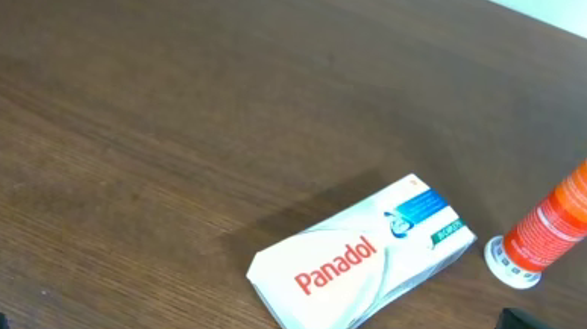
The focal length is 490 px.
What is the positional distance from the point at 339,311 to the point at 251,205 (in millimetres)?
86

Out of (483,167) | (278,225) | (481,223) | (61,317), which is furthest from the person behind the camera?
(483,167)

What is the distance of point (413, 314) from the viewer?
0.874ft

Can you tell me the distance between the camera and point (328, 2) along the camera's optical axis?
0.470m

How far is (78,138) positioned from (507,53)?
1.359ft

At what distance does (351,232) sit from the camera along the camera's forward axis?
0.827 ft

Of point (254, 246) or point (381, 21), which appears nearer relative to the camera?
point (254, 246)

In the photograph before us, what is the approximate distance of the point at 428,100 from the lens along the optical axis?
0.406 meters

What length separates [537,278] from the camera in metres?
0.302

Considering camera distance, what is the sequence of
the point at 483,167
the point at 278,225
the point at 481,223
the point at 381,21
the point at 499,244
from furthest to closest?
the point at 381,21
the point at 483,167
the point at 481,223
the point at 499,244
the point at 278,225

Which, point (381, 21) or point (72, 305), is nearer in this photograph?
point (72, 305)

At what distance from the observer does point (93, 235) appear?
0.789 feet

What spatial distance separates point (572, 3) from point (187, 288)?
54.2cm

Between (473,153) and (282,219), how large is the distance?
173mm

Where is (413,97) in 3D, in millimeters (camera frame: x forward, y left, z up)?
(403, -95, 54)

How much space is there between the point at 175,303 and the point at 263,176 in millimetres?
99

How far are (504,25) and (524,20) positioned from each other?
0.040 meters

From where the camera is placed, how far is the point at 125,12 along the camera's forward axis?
1.214 feet

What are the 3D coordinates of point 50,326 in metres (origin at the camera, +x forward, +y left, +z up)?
(0.206, 0.106, -0.071)

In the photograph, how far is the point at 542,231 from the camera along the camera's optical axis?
0.899 ft

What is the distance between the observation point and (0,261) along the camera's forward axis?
0.218m

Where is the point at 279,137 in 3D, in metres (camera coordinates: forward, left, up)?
(0.327, 0.010, 0.018)

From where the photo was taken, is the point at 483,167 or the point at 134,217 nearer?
the point at 134,217
